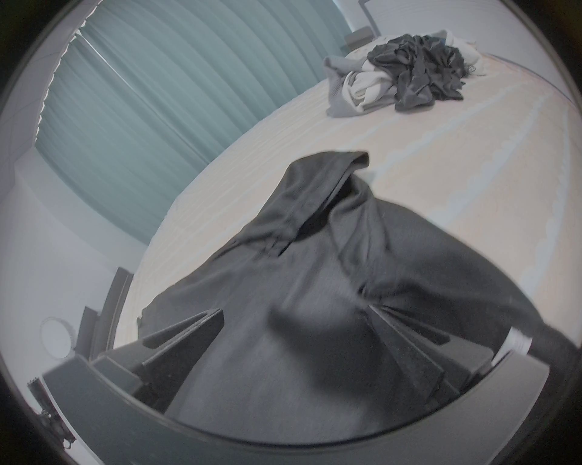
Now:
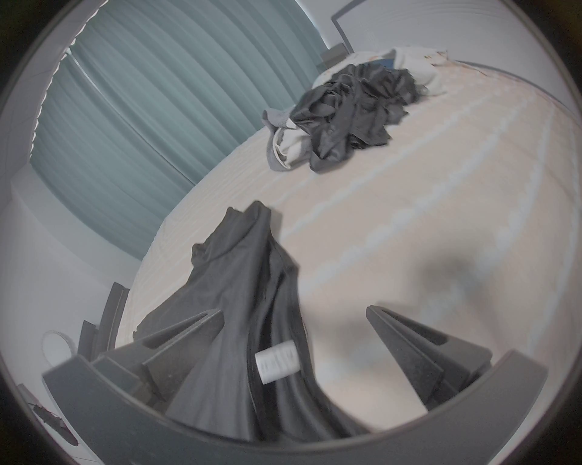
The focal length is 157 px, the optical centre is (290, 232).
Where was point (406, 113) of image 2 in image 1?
[463, 83]
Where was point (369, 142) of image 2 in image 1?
[448, 94]
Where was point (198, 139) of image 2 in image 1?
[215, 116]
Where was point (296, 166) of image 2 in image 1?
[370, 110]
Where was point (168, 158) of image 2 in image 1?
[183, 136]
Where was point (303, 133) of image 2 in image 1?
[384, 75]
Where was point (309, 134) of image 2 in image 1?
[389, 78]
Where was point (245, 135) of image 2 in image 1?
[266, 111]
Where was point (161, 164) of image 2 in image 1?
[174, 142]
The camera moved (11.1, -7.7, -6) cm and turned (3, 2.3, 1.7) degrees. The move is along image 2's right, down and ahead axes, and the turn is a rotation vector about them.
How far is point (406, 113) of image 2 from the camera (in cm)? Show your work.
In image 1: (463, 83)
Lens distortion: too large to triangulate
Estimated depth ≈ 20.9 cm
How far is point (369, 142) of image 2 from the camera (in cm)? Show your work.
In image 1: (448, 94)
Lens distortion: too large to triangulate
Estimated depth ≈ 20.0 cm
